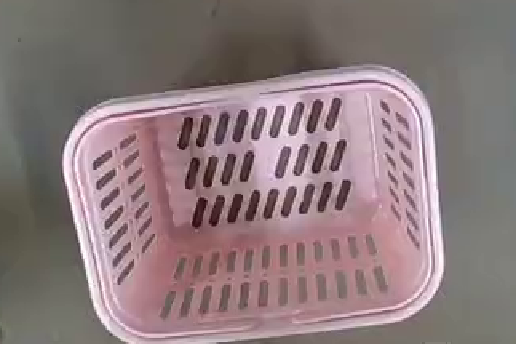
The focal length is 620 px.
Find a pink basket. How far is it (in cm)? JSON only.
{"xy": [270, 207], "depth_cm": 62.4}
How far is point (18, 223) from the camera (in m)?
0.636
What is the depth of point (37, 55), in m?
0.596
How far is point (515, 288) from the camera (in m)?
0.634
